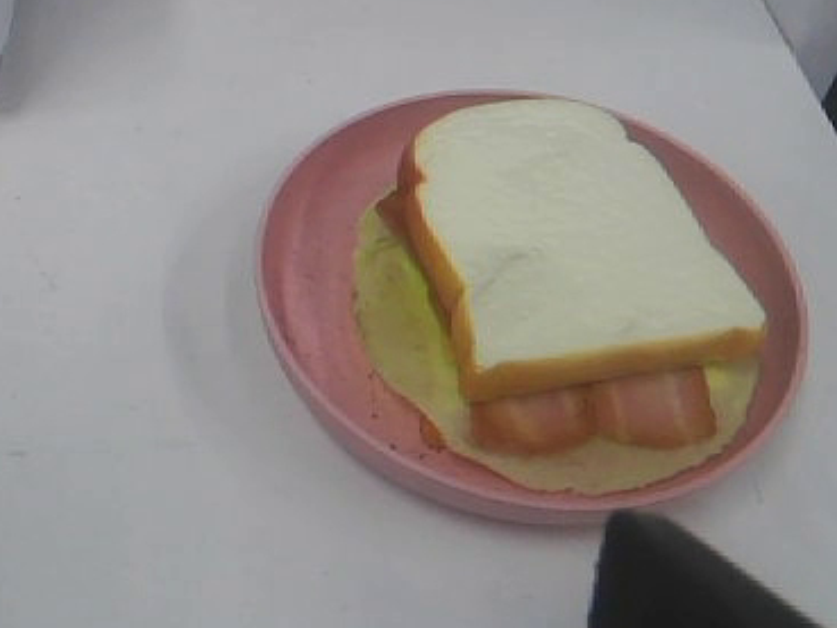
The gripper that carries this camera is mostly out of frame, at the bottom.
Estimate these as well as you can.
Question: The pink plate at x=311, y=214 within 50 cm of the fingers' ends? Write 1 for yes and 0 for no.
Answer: 1

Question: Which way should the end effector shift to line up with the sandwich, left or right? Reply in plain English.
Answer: Horizontally, the sandwich is offset from the gripper to the right.

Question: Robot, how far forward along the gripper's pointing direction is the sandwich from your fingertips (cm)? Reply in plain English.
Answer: The gripper's remaining advance to be level with the sandwich is 26.9 cm.

